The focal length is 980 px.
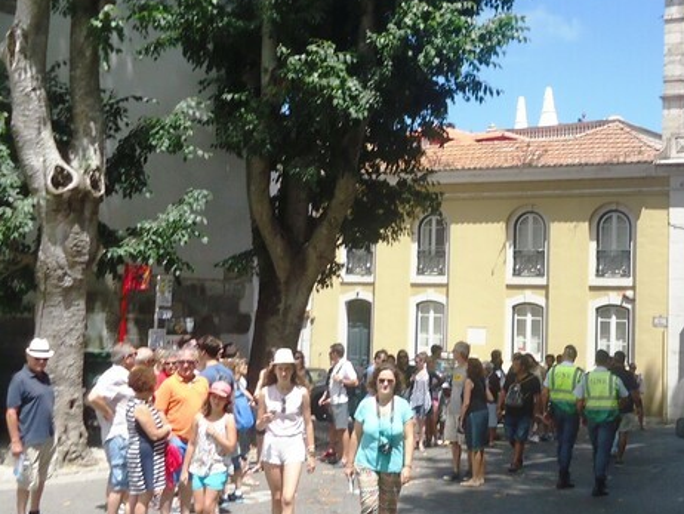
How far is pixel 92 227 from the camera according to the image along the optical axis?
13338 millimetres

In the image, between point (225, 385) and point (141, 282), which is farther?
point (141, 282)

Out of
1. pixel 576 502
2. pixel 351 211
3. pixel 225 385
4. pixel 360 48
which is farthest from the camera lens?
pixel 351 211

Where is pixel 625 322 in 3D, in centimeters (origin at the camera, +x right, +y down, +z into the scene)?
(784, 181, 2636)

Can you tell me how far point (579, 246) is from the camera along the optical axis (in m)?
26.9

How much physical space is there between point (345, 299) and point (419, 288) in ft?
9.30

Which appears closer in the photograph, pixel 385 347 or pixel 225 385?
pixel 225 385

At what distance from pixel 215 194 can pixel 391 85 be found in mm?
5145

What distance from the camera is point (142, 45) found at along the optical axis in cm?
1631

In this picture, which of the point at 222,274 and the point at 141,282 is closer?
the point at 141,282

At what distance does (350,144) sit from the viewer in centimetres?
1516

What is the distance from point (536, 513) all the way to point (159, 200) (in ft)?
29.3

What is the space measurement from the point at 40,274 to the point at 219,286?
5.40 meters

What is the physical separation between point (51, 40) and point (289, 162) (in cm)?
400

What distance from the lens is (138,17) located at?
13.3 m

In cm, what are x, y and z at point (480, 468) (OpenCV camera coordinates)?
(180, 276, 1262)

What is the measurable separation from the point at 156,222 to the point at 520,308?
16.2m

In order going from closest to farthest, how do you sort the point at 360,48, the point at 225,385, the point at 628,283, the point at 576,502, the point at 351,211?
the point at 225,385, the point at 576,502, the point at 360,48, the point at 351,211, the point at 628,283

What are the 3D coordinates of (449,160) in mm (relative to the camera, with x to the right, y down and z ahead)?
(3288, -2946, 29668)

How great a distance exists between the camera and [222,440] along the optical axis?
8568mm

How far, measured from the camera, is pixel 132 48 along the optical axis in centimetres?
1632

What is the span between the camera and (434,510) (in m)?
10.7

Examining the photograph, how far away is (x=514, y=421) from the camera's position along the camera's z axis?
13545 mm
